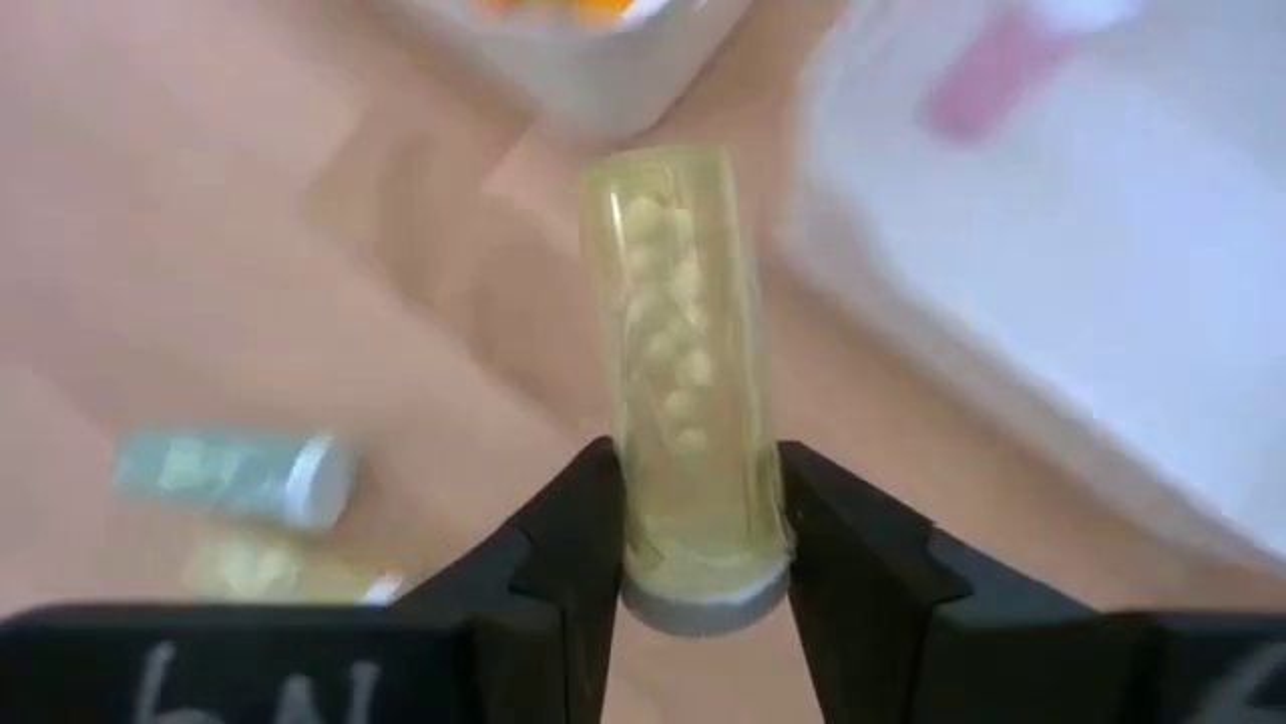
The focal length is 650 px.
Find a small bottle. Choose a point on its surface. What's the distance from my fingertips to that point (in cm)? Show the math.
Where the fingertips would meet: at (704, 471), depth ≈ 10.9 cm
Small bottle: at (668, 258), depth ≈ 10.3 cm
Forward = object depth - fingertip depth = 10.3 - 10.9 = -0.6 cm
Right of the fingertips ≈ -0.6 cm
Down from the fingertips ≈ -3.5 cm
Straight-line distance = √(forward² + right² + down²) = √((-0.6)² + (-0.6)² + (-3.5)²) = 3.6 cm
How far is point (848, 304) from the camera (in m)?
0.207
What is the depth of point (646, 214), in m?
0.103
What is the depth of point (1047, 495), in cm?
20.1
